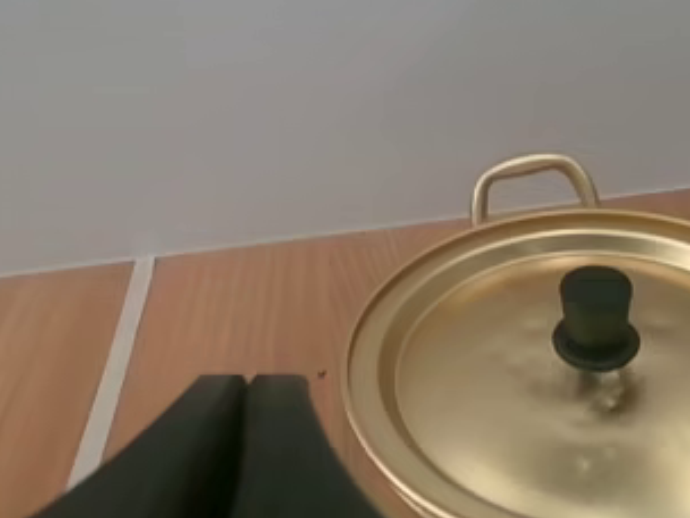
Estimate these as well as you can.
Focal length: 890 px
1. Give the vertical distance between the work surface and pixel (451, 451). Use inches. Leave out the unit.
3
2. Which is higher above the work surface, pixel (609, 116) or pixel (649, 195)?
pixel (609, 116)
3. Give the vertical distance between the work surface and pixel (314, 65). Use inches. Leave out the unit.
4
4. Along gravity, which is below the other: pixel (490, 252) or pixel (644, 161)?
pixel (644, 161)
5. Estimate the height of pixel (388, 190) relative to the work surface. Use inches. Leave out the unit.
1
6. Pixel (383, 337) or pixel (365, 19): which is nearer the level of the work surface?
pixel (383, 337)
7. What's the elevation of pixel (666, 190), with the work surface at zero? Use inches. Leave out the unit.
0
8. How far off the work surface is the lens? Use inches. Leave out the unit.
11
